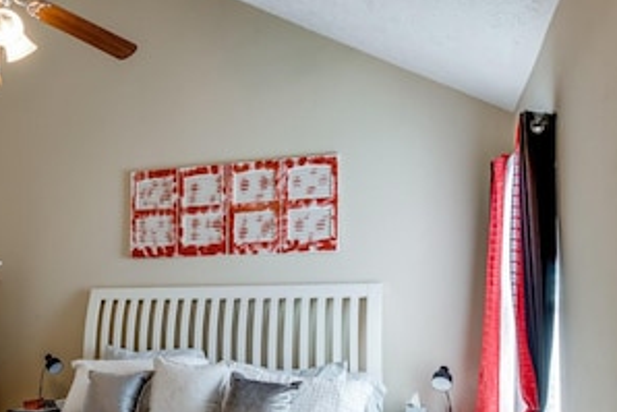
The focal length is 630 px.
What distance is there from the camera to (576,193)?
2353mm

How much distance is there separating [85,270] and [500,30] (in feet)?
9.81

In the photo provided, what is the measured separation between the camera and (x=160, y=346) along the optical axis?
403 centimetres

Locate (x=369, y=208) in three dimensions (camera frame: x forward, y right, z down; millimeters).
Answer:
(4030, 351, 30)

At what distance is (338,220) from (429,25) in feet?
4.24

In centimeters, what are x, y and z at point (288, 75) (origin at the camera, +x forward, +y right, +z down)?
(423, -15, -81)

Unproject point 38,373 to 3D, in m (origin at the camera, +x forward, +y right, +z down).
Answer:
(4.31, -1.99, 1.23)

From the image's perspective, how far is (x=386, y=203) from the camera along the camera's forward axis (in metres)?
4.01

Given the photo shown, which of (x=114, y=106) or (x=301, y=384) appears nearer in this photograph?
(x=301, y=384)

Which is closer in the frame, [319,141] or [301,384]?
[301,384]

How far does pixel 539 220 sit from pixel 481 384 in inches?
49.9

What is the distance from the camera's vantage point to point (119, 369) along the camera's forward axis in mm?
3464

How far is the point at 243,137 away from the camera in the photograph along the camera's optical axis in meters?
4.23

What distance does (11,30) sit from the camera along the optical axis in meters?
2.34

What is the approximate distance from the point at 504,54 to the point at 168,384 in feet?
7.46

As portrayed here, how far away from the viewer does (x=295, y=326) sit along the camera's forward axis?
155 inches

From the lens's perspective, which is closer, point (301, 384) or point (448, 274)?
point (301, 384)

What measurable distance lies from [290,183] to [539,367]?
200 cm

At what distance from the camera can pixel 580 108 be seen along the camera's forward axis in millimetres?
2292

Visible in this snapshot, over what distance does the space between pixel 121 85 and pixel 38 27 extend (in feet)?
2.87

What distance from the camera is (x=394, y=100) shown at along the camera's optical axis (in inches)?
161
